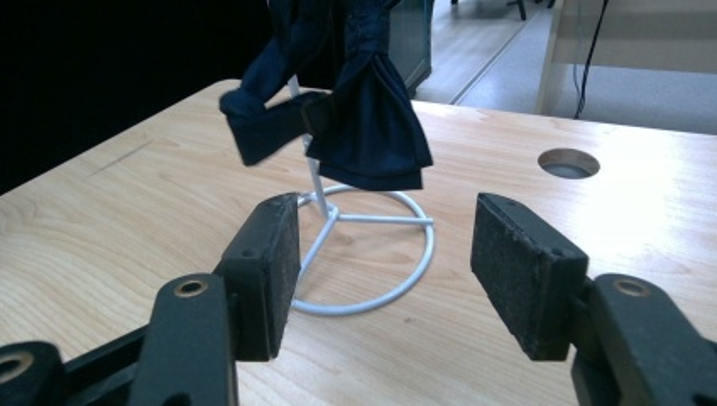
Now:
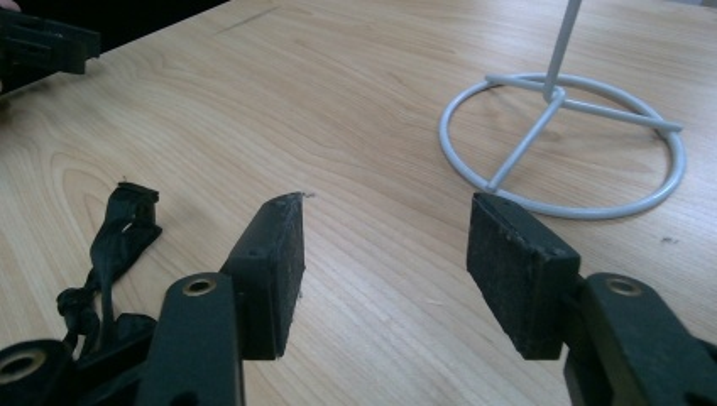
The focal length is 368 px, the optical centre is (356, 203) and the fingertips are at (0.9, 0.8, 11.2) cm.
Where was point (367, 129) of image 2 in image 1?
[203, 256]
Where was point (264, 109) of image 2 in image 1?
[120, 248]
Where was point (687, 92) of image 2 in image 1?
[450, 186]
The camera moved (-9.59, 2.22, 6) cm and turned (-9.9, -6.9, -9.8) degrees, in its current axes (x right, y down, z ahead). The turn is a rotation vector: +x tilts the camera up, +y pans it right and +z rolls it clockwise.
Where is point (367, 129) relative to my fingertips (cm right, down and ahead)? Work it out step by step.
Match in image 1: (203, 256)
Lens distortion: small
Without the rotation = (203, 256) rotated by (9.9, 6.9, 9.8) degrees = (252, 170)
Shift in x = 252 − 367 = -115 px
Pixels from centre = 252 − 356 = -104 px
Depth = (focal length × move right − pixels from centre × move ahead) / shift = (368 × (-9.59) − (-104) × 6) / (-115) = (-3529.12 − (-624)) / (-115) = -2905.12 / (-115) = 25.3 cm
Right of the camera = (x − centre x) × depth / focal length = (367 − 356) × 25.3 / 368 = 0.8 cm
Down from the camera = (y − centre y) × depth / focal length = (129 − 203) × 25.3 / 368 = -5.1 cm
From the fingertips = (right, down, depth) − fingertips = (0.8, -5.1, 25.3) − (0.9, 0.8, 11.2) = (-0.1, -5.9, 14.1) cm
Between the fingers? no
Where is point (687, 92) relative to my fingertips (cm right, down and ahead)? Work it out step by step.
Match in image 1: (450, 186)
Lens distortion: small
Without the rotation = (450, 186) rotated by (9.9, 6.9, 9.8) degrees = (509, 141)
Shift in x = 509 − 687 = -178 px
Pixels from centre = 509 − 356 = 153 px
Depth = (focal length × move right − pixels from centre × move ahead) / shift = (368 × (-9.59) − 153 × 6) / (-178) = (-3529.12 − 918) / (-178) = -4447.12 / (-178) = 25.0 cm
Right of the camera ≈ 22.7 cm
Down from the camera ≈ -7.6 cm
From the fingertips = (right, down, depth) − fingertips = (22.7, -7.6, 25.0) − (0.9, 0.8, 11.2) = (21.8, -8.4, 13.8) cm
Between the fingers? no
